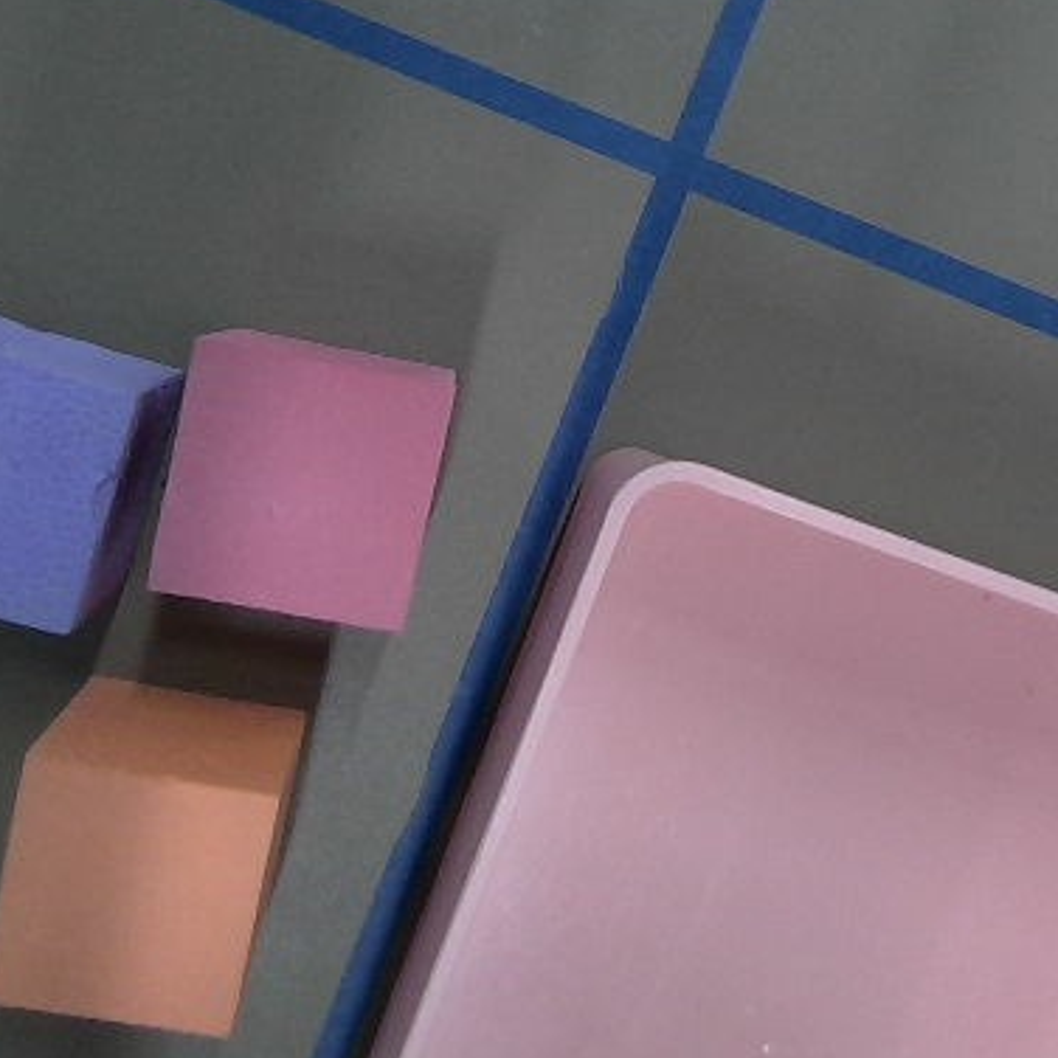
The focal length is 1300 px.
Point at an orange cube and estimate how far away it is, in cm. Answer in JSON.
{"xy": [156, 789], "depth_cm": 30.1}
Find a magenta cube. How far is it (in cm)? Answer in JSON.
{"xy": [305, 460], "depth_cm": 29.6}
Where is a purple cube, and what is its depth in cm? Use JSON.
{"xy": [7, 445], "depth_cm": 29.0}
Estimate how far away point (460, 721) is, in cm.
36.7
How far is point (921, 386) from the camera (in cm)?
36.8
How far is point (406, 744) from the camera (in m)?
0.365
